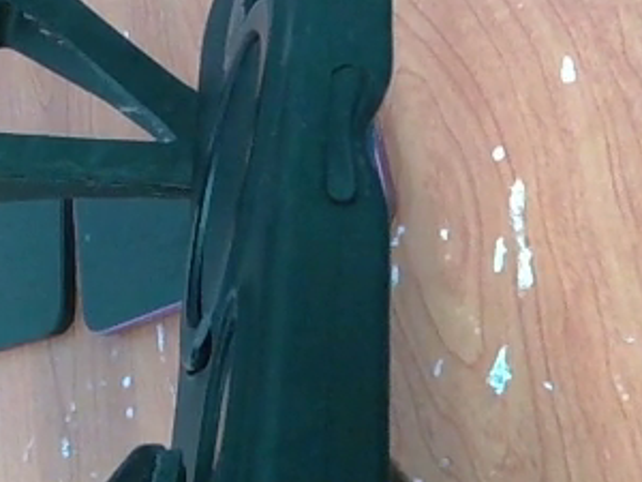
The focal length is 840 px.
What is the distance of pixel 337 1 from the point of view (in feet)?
0.308

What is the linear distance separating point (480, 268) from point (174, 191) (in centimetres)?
11.9

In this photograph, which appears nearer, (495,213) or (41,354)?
(495,213)

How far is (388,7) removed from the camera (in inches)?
3.74

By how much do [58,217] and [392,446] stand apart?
192mm

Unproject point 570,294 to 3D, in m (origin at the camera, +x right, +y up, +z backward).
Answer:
(0.070, -0.015, -0.243)

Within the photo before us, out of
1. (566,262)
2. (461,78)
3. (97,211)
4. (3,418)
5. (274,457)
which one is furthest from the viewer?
(3,418)

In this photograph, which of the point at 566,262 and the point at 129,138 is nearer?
the point at 566,262

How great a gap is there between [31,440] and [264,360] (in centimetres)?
32.7

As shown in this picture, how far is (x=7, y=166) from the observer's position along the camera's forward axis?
0.159 metres

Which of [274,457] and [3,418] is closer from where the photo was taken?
[274,457]

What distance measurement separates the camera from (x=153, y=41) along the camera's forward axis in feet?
1.207

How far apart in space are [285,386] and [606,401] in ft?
0.603

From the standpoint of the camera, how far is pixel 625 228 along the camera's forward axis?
0.238 m

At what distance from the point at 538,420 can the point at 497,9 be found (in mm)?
128

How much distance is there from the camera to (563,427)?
238 mm

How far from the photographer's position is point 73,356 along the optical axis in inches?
14.07

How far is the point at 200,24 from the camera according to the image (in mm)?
352

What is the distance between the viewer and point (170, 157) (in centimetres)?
17.2

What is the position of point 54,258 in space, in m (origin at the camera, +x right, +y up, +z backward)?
(-0.120, -0.008, -0.369)

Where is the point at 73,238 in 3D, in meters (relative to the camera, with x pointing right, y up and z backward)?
(-0.112, 0.001, -0.372)

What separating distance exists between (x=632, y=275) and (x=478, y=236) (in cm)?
4.6

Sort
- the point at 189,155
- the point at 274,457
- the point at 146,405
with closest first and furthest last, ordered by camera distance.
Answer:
the point at 274,457 < the point at 189,155 < the point at 146,405
